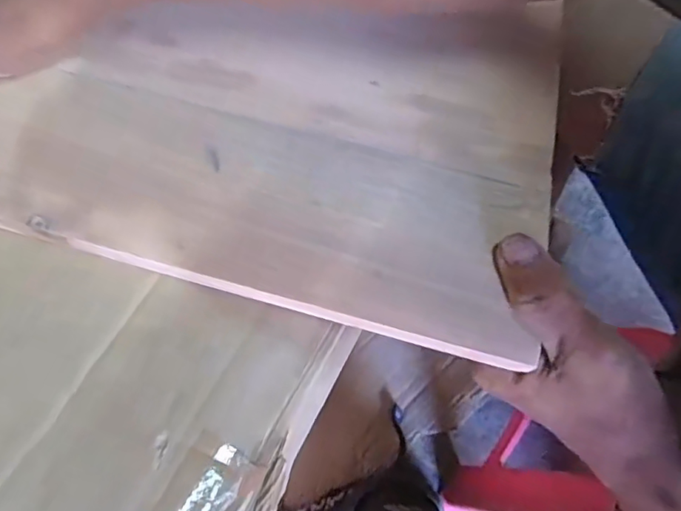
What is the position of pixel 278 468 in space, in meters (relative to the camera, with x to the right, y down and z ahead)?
(-0.027, 0.089, 0.223)

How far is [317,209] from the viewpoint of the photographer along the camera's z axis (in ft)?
0.789

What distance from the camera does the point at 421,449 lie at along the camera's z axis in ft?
2.286

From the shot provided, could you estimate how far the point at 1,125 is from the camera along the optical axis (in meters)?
0.235

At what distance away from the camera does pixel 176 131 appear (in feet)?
0.801

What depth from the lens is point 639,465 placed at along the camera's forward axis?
0.777 feet

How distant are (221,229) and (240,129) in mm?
55

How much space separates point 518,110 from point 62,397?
0.256 meters

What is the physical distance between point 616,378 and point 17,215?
0.266 m

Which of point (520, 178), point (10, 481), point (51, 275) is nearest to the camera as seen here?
point (10, 481)

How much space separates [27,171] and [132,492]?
0.496 feet

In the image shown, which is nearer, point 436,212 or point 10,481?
point 10,481

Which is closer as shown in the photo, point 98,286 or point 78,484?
point 78,484

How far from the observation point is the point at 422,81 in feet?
0.902

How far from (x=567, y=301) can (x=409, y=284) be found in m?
0.062

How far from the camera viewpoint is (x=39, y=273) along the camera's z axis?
22.8 centimetres

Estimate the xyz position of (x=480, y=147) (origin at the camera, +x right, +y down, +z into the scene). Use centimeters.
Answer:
(6.8, -5.5, 26.4)

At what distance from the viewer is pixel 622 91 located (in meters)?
0.391

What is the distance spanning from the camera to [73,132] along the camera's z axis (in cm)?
23.5

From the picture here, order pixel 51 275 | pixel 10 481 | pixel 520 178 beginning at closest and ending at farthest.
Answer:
1. pixel 10 481
2. pixel 51 275
3. pixel 520 178

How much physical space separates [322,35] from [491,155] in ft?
0.359

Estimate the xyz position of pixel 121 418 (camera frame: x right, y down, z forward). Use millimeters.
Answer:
(-93, 69, 214)

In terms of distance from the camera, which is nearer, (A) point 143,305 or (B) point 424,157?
(A) point 143,305
